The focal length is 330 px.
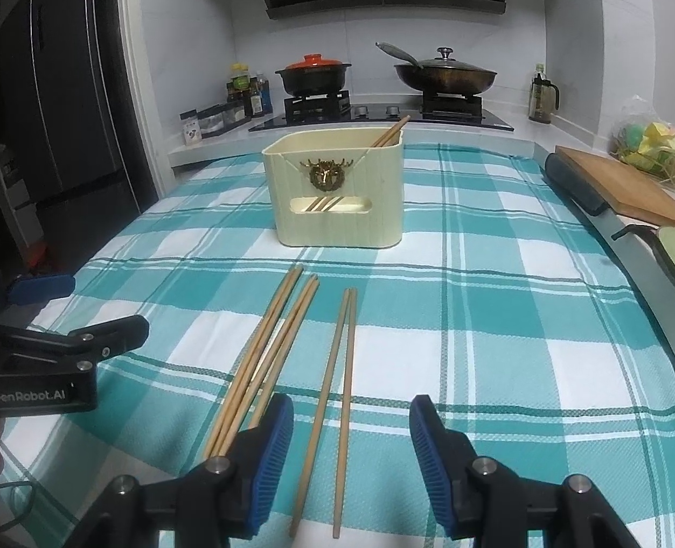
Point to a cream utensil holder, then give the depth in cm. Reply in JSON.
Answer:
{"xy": [336, 195], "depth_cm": 36.6}

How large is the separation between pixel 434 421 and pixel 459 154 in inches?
29.20

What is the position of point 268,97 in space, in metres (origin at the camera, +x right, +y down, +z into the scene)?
(-0.293, -0.756, 1.239)

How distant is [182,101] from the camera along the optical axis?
2.987 ft

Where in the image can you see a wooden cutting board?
[630,189]

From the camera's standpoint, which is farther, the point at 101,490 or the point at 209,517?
the point at 101,490

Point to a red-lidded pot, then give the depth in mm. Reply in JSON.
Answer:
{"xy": [312, 74], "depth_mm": 903}

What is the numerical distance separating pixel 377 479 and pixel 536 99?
1.311 metres

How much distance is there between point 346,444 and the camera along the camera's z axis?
0.659 ft

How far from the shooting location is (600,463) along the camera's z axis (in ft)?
0.487

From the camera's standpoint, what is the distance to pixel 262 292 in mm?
350

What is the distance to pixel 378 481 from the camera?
0.176 meters

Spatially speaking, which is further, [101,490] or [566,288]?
[566,288]

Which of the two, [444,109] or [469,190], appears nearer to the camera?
[469,190]

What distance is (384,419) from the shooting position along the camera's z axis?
0.214m

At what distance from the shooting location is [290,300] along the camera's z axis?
1.095 feet

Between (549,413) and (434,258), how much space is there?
0.717 feet

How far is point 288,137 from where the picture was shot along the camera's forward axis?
1.439 ft

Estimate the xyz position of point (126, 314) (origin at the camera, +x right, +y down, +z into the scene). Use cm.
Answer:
(-25.9, 4.2, 34.4)

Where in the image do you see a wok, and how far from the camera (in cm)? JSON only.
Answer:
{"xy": [444, 76], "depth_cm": 78.2}

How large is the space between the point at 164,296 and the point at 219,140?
681 mm
